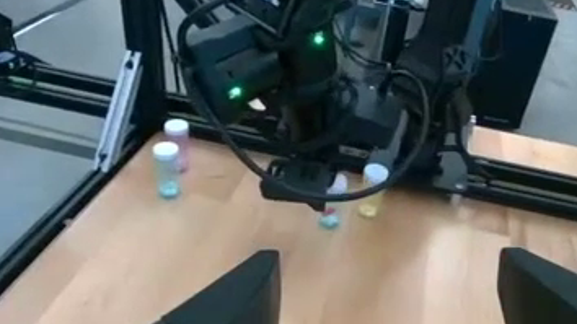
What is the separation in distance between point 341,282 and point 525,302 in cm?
44.7

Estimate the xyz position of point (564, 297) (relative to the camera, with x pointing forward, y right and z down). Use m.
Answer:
(0.080, 0.045, 0.022)

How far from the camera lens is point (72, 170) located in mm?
2029

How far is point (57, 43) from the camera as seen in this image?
9.428ft

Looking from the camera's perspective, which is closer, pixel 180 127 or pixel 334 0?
pixel 334 0

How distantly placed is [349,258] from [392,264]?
0.046 m

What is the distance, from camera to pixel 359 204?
638 mm

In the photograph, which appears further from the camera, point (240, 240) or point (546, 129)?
point (546, 129)

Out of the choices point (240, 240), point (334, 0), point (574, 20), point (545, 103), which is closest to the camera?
point (334, 0)

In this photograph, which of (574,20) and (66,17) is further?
(574,20)

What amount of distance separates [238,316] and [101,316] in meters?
0.456

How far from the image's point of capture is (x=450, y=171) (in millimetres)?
659

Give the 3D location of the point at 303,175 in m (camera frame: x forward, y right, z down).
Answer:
(0.469, 0.015, 0.012)

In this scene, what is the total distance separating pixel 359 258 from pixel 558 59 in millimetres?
3121

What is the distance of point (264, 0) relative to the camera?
0.408 m

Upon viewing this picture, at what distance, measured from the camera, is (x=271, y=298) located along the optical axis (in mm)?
91

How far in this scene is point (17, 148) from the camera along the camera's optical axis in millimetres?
2129

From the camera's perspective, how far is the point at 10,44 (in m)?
0.773

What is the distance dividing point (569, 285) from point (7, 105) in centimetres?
261.3

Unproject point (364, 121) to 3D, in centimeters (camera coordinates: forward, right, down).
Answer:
(48.1, 7.0, -3.7)

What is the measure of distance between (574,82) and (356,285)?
9.420 ft

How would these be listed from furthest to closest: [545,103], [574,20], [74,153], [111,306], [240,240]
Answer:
[574,20], [545,103], [74,153], [240,240], [111,306]

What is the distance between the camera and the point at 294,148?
494 millimetres
